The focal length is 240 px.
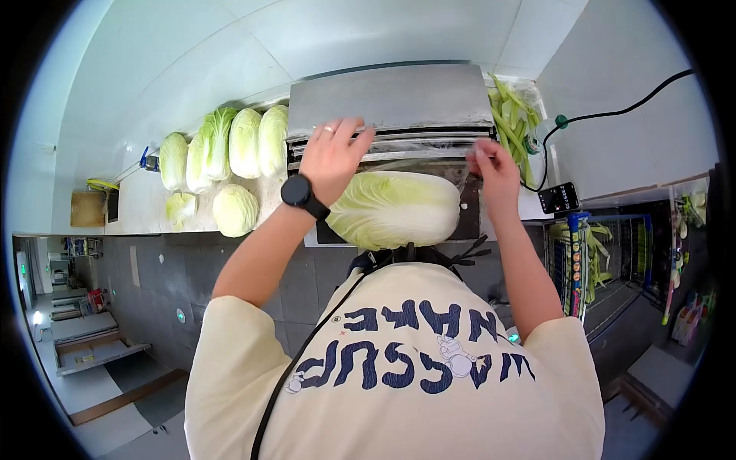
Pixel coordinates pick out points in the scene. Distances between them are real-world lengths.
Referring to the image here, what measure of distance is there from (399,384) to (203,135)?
0.799 meters

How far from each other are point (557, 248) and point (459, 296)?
0.814m

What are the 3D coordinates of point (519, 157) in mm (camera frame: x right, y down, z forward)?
(428, -186, 539)

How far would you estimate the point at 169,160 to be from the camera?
0.706 metres

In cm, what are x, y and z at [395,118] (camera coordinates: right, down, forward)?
(6.5, -23.5, 48.5)

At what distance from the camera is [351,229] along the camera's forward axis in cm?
43.4

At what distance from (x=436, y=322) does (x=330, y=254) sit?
1318 millimetres

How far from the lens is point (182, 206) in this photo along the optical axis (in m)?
0.842

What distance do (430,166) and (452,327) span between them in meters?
0.325

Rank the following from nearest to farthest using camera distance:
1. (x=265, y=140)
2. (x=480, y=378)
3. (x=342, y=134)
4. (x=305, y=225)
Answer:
(x=480, y=378) < (x=342, y=134) < (x=305, y=225) < (x=265, y=140)

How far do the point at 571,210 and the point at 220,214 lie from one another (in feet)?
3.413

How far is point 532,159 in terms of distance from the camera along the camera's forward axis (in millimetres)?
569

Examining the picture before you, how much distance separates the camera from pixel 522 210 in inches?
23.18

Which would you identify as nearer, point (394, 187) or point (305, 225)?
point (305, 225)

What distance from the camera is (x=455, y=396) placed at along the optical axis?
158 mm

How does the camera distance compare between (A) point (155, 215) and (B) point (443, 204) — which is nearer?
(B) point (443, 204)

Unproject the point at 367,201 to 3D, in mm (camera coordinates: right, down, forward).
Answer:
(2, -38, 398)

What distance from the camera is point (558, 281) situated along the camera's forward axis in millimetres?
726

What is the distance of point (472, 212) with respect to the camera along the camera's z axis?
0.506m

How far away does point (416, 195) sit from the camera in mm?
393

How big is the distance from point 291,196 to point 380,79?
0.367 metres

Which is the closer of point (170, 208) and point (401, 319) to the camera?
point (401, 319)

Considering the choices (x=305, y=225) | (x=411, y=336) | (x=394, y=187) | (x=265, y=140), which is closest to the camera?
(x=411, y=336)
